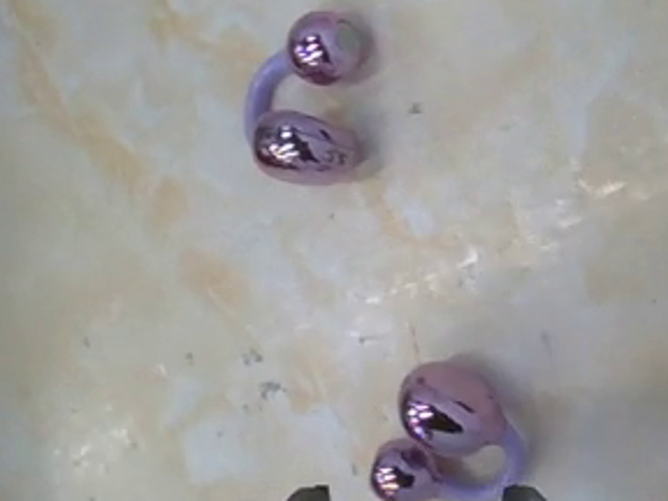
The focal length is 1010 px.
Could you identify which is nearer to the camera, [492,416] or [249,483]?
[492,416]

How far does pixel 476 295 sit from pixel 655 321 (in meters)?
0.032

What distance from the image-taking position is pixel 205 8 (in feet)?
0.658

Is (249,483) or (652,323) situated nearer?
(652,323)

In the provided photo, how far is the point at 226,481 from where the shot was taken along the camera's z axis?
20.7 cm

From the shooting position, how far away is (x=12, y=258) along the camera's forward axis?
228 millimetres

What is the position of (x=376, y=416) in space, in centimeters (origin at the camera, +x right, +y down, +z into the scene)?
(0.8, 3.2, 18.9)

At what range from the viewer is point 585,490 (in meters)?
0.171

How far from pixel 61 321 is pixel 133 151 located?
0.041 metres

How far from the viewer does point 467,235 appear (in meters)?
0.179

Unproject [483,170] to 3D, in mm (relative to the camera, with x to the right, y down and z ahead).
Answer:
(27, -14, 177)

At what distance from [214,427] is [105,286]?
38 millimetres

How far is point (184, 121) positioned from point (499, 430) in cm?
8.7

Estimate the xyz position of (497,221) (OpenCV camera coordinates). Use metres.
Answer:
(0.029, -0.005, 0.176)

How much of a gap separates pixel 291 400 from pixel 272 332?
0.014m

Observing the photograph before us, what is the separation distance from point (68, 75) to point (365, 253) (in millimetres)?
75

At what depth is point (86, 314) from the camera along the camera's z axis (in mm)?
220

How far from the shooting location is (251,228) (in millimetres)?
199

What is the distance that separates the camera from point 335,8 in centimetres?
18.8

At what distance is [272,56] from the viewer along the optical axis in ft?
0.628
